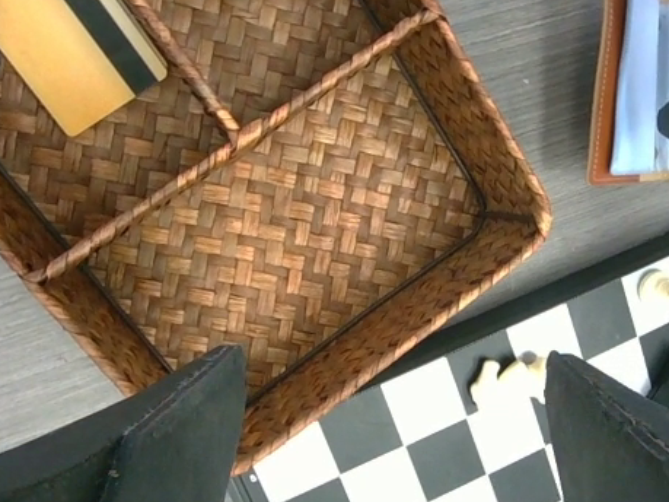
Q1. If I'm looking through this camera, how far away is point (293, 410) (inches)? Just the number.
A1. 11.1

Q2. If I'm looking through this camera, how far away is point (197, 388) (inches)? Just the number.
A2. 4.6

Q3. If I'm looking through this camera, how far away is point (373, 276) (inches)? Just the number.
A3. 13.4

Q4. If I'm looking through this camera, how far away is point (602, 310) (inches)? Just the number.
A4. 12.8

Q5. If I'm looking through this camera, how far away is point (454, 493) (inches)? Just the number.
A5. 12.8

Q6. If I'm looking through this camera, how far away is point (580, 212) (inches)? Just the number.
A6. 14.1

